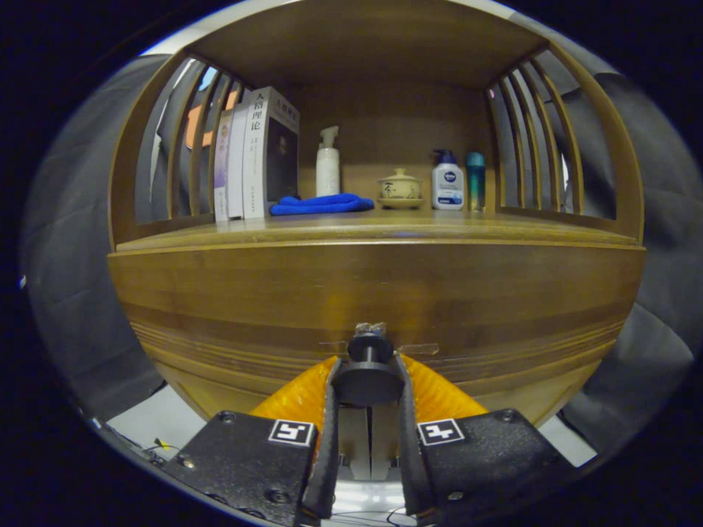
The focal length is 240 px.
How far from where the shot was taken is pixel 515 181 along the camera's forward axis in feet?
1.101

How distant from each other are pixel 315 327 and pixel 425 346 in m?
0.068

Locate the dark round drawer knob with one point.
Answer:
(369, 350)

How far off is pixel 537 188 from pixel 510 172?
0.354ft

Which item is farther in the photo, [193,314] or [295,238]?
[193,314]

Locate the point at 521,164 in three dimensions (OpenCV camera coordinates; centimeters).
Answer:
(29.1, -20.4, 29.3)

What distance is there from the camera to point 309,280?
127mm

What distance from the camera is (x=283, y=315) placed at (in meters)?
0.135

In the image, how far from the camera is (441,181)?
15.28 inches

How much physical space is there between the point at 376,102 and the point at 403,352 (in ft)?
1.746

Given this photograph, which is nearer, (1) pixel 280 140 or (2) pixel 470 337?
(2) pixel 470 337

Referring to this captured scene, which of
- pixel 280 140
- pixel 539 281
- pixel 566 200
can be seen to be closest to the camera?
pixel 539 281

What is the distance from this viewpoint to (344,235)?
0.121 m

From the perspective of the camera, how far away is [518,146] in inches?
11.16

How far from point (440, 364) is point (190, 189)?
1.301 ft

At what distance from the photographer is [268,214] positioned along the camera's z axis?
1.126 ft

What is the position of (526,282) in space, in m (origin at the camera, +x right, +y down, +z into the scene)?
(0.104, 0.013, 0.113)

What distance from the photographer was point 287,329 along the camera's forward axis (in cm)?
13.8
